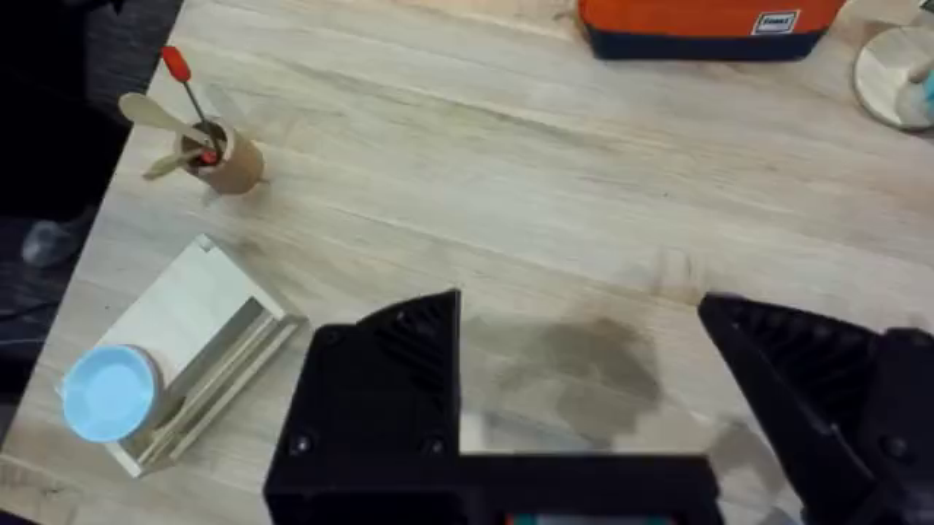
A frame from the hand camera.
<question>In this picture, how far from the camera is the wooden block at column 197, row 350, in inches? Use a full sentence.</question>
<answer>The camera is separated from the wooden block at column 197, row 350 by 18 in.</answer>
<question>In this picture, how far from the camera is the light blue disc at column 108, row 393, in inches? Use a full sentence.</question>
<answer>The camera is separated from the light blue disc at column 108, row 393 by 17 in.</answer>
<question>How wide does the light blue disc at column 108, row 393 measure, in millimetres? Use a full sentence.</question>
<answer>A gripper closing on the light blue disc at column 108, row 393 needs an opening of about 80 mm.</answer>
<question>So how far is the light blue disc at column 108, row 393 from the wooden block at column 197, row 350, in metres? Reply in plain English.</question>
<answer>Straight-line distance, the light blue disc at column 108, row 393 to the wooden block at column 197, row 350: 0.07 m.</answer>
